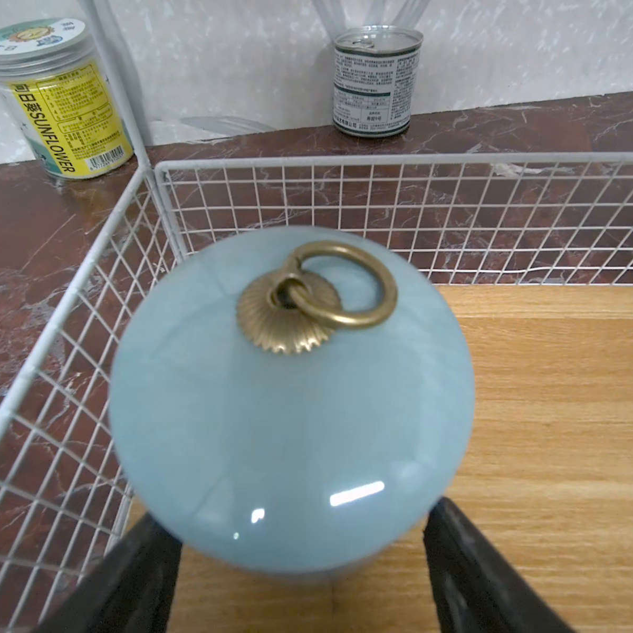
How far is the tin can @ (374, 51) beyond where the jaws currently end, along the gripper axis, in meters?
0.274
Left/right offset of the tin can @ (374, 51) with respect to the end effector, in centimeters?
right: 5.6
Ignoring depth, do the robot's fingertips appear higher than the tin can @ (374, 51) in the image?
No.
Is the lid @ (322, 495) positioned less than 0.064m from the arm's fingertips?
Yes.
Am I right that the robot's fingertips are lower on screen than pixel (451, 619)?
No.
